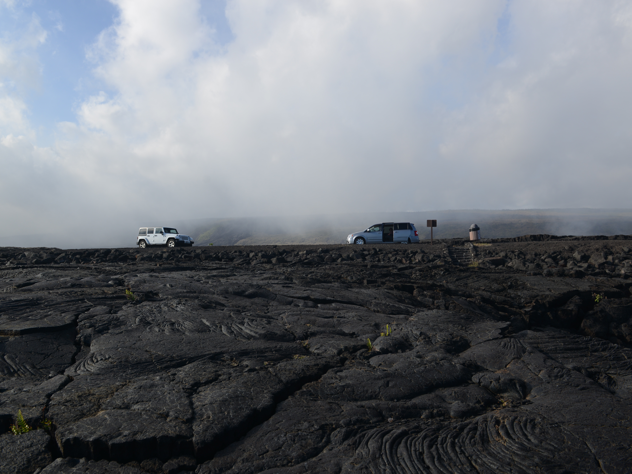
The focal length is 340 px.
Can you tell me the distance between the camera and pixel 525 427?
13.3 ft

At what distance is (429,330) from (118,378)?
19.0ft

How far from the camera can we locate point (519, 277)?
13.3 meters

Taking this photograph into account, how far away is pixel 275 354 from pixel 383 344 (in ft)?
6.66

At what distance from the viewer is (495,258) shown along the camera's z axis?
59.0ft

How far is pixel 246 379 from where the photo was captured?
500cm

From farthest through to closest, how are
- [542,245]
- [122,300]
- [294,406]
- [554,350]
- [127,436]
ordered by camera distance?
[542,245]
[122,300]
[554,350]
[294,406]
[127,436]

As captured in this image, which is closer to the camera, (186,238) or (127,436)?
(127,436)

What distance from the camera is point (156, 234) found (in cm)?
3157

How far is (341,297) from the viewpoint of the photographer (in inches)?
396

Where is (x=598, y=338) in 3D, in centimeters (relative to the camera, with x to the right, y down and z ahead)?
(623, 224, 752)

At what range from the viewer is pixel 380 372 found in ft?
17.6

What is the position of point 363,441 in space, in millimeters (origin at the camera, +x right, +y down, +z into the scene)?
(539, 2296, 3860)

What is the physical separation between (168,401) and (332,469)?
2.27 m

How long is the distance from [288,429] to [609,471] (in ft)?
10.9

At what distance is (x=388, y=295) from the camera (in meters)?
10.5

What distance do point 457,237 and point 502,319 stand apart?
58967 mm

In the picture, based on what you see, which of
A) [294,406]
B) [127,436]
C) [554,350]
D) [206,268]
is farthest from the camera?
[206,268]

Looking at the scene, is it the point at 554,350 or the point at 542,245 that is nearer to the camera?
the point at 554,350

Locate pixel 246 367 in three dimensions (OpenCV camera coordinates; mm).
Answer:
(-1100, 2063, 5448)

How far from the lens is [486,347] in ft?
21.8

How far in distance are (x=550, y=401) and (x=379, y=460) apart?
290 centimetres

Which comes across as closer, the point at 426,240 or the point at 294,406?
the point at 294,406
